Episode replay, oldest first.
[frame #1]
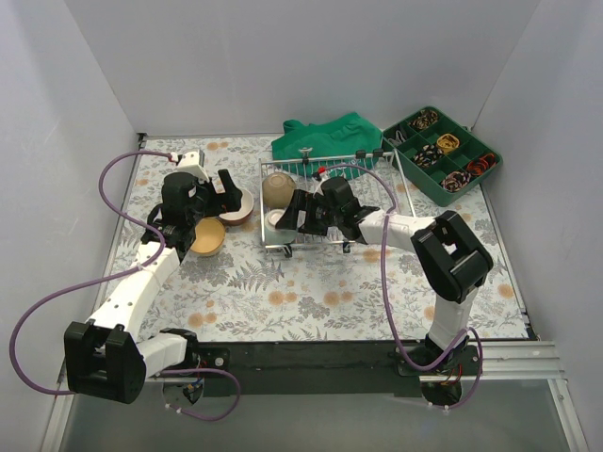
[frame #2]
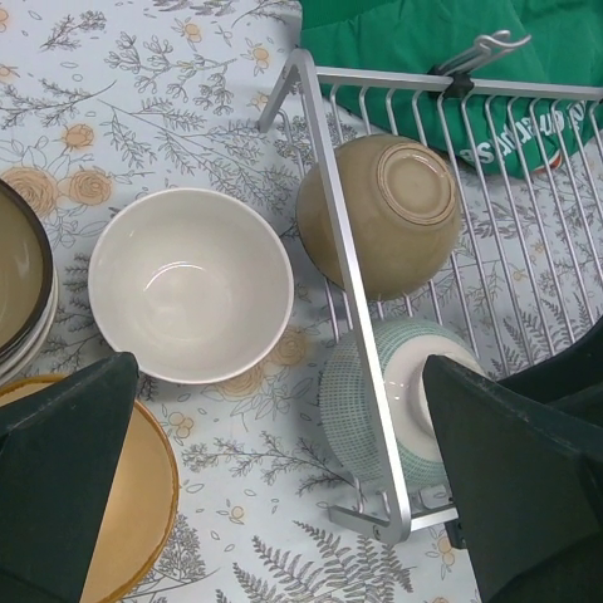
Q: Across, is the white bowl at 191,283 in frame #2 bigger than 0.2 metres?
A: no
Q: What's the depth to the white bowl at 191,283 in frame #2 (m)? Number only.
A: 0.331
